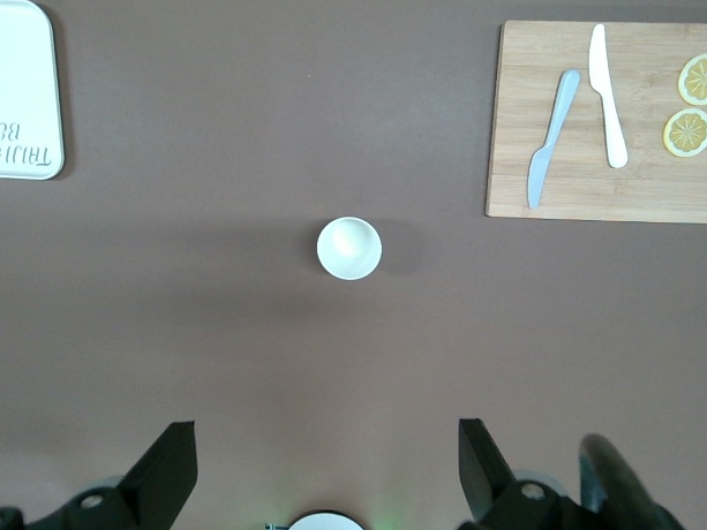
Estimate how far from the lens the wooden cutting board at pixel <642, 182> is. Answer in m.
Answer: 0.571m.
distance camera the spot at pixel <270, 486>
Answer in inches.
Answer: 27.6in.
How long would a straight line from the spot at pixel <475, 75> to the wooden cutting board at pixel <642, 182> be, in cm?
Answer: 25.8cm.
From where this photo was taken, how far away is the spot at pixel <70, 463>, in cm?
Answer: 70.5cm.
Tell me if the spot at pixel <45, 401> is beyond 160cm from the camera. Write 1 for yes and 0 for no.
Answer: 0
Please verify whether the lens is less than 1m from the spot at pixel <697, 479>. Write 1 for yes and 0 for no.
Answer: 1
